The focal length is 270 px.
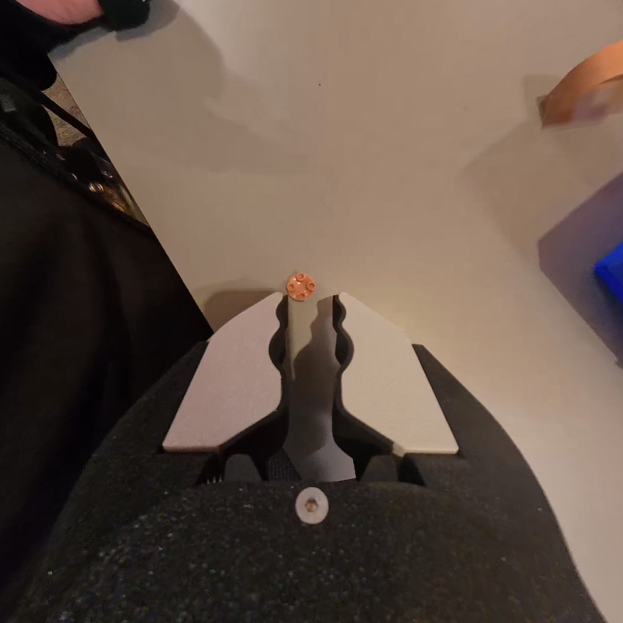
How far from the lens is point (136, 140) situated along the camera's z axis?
0.168 m

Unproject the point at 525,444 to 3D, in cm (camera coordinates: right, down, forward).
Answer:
(11.6, 7.3, 14.8)

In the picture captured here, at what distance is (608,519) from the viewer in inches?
5.67

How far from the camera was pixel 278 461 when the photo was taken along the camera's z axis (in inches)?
5.83

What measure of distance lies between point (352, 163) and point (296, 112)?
47 millimetres

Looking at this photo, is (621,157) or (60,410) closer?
(60,410)

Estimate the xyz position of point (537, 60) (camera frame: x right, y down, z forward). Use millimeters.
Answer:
(137, -152, 171)

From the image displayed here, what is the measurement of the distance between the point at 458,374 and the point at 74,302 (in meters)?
0.205

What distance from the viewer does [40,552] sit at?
11.6cm

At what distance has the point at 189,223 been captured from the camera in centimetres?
16.3

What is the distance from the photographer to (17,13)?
0.151m

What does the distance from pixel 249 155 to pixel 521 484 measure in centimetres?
18.8

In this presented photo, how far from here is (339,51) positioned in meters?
0.173

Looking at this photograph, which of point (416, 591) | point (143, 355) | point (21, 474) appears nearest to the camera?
point (416, 591)

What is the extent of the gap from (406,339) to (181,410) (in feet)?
0.243

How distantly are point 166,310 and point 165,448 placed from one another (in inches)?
4.48

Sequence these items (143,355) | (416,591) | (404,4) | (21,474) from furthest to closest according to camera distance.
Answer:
(404,4)
(143,355)
(21,474)
(416,591)

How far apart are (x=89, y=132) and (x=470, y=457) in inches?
10.82

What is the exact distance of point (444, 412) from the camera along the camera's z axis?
71 millimetres

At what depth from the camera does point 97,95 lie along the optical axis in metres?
0.171

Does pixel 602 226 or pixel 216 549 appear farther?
pixel 602 226

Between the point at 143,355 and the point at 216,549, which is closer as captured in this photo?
the point at 216,549

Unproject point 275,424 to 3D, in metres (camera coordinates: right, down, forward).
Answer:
(-0.009, 0.029, 0.070)
